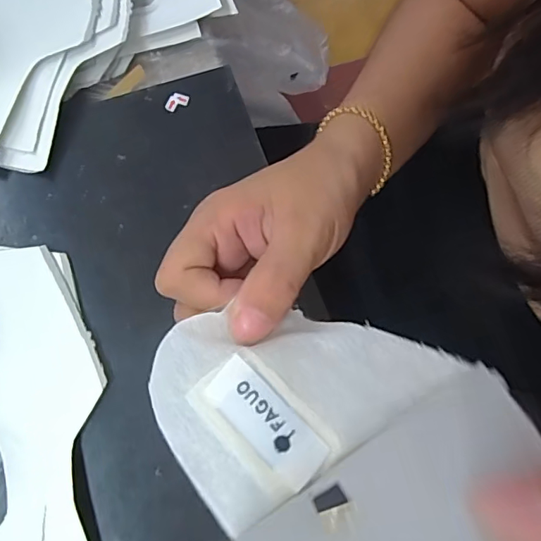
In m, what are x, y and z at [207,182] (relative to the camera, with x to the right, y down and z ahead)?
(-0.047, -0.063, 0.344)

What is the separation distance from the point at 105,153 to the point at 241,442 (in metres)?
0.236

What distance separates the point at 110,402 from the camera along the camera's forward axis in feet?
1.010

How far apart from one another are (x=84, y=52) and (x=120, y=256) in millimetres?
149

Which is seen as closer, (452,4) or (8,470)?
(8,470)

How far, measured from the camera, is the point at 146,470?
1.015 ft

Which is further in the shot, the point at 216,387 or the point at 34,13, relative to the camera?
the point at 34,13

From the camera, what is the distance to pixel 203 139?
0.348m

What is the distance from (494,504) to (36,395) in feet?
0.867

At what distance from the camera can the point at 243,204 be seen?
0.218 m

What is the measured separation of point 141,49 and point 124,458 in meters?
0.292

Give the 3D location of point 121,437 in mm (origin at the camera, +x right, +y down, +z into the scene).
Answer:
(-95, 103, 308)

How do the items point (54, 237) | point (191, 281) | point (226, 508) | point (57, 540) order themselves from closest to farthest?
point (226, 508) < point (191, 281) < point (57, 540) < point (54, 237)

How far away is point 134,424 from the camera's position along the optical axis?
310 millimetres

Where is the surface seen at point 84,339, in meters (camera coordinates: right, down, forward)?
(-0.120, 0.043, 0.308)

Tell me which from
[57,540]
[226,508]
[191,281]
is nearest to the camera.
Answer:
[226,508]

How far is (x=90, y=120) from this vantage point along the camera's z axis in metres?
0.334

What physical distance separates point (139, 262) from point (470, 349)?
0.249 meters

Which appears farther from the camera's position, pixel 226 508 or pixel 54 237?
pixel 54 237

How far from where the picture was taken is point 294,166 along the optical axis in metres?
0.241

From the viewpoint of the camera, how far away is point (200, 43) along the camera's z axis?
0.374m

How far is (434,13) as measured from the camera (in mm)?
324

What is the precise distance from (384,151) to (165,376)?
0.548 ft
